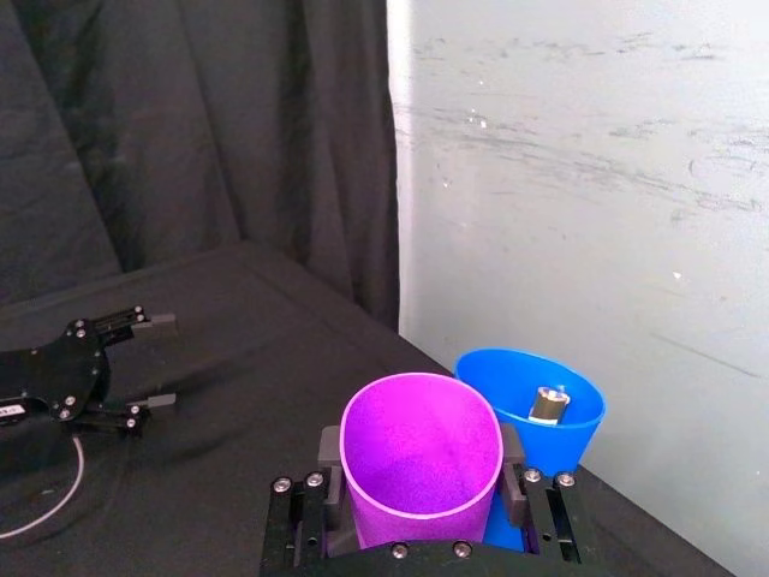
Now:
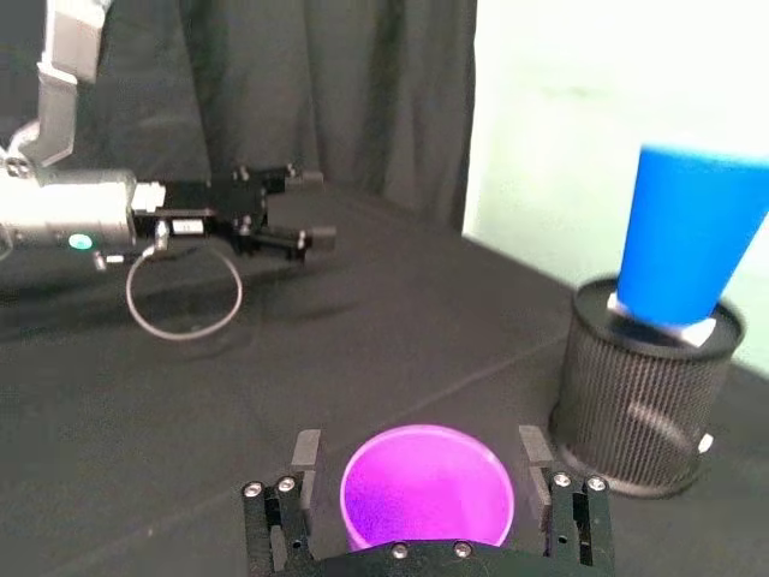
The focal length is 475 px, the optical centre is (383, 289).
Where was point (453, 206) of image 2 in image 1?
[386, 250]
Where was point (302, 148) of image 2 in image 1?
[215, 211]
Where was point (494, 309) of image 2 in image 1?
hidden
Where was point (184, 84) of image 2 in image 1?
[69, 166]
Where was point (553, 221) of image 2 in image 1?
[484, 266]
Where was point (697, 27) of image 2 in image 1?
[597, 81]
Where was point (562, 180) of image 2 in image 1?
[489, 227]
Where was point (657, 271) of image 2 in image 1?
hidden
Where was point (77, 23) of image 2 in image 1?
out of view
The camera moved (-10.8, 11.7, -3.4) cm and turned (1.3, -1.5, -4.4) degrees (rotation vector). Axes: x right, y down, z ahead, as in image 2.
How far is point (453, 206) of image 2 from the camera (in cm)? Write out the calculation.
Same point in image 1: (386, 250)
Lens distortion: small
Corrected for the turn = (386, 250) rotated by (-1.3, 1.5, 4.4) degrees = (401, 262)
Parallax in y = 262 - 206 = 56 px
Pixels from centre = 262 - 289 = -27 px
Depth = (focal length * move down - pixels from centre * move ahead) / parallax = (475 * 11.7 - (-27) * (-3.4)) / 56 = (5557.5 - 91.8) / 56 = 5465.7 / 56 = 97.6 cm
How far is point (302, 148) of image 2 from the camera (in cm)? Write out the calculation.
Same point in image 1: (215, 211)
Lens distortion: small
Corrected for the turn = (215, 211) rotated by (-1.3, 1.5, 4.4) degrees = (235, 211)
Parallax in x = 235 - 302 = -67 px
Pixels from centre = 235 - 383 = -148 px
Depth = (focal length * move right - pixels from centre * move ahead) / parallax = (475 * (-10.8) - (-148) * (-3.4)) / (-67) = (-5130 - 503.2) / (-67) = -5633.2 / (-67) = 84.1 cm
